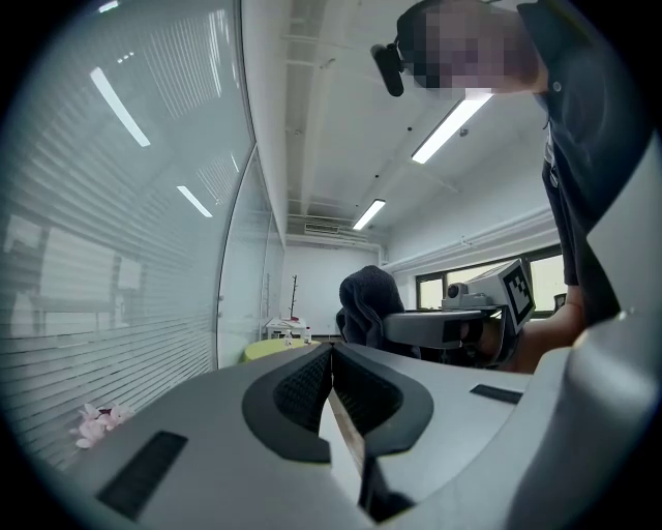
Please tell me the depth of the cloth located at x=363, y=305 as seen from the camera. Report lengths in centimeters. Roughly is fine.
Approximately 14 centimeters.
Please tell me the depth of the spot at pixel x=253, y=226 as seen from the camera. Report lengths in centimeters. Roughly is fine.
Approximately 137 centimeters.
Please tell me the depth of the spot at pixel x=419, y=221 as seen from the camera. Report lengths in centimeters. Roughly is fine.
Approximately 317 centimeters.
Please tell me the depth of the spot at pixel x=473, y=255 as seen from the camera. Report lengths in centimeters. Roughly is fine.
Approximately 222 centimeters.
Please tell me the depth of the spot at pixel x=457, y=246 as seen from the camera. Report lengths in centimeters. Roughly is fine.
Approximately 206 centimeters.
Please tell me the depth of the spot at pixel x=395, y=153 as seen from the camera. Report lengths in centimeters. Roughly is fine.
Approximately 205 centimeters.
